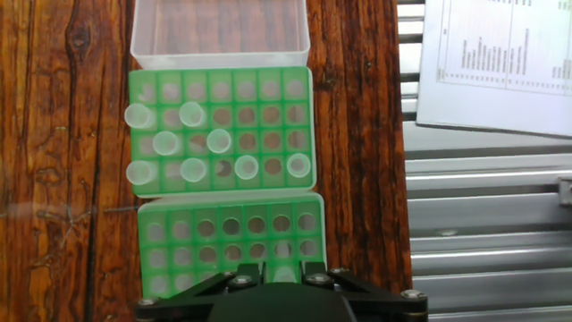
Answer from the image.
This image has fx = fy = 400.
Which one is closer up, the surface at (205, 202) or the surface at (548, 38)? surface at (205, 202)
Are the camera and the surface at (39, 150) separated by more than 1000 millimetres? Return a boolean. False
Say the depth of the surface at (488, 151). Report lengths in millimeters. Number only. 411
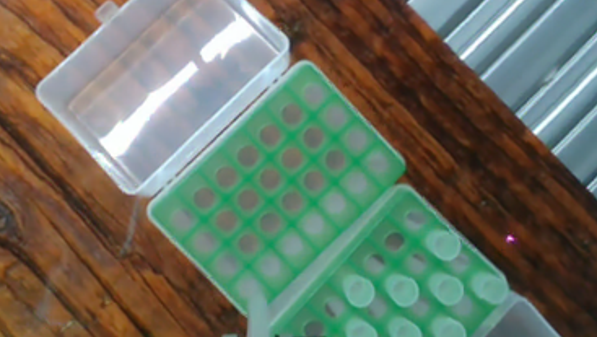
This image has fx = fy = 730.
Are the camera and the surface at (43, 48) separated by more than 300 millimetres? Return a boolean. True
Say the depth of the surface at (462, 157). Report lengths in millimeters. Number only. 555
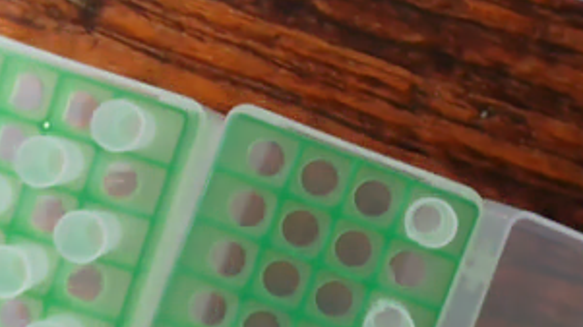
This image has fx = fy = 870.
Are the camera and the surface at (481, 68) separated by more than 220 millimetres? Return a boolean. True
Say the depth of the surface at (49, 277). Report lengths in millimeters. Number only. 268
